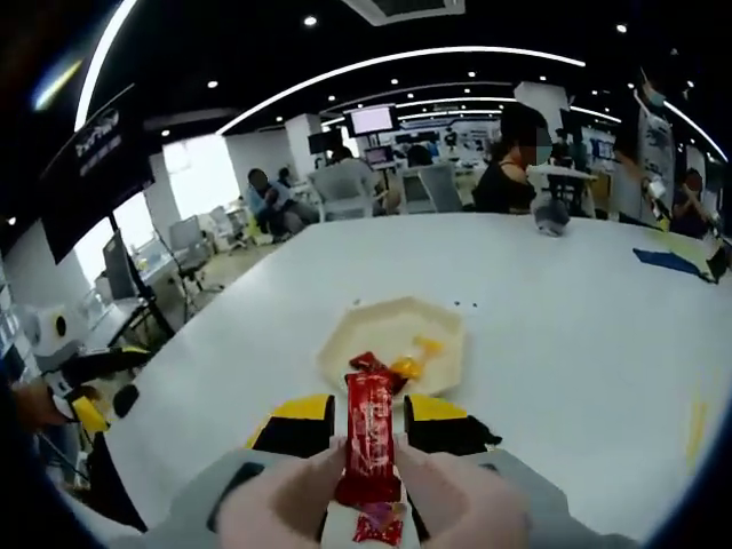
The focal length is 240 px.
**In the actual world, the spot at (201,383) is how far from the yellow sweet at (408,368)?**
1.2 ft

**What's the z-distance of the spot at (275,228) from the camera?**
8.0 ft

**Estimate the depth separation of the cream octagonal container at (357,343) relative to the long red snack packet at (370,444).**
0.9 ft

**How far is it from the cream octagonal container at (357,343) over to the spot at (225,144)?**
19.7 ft

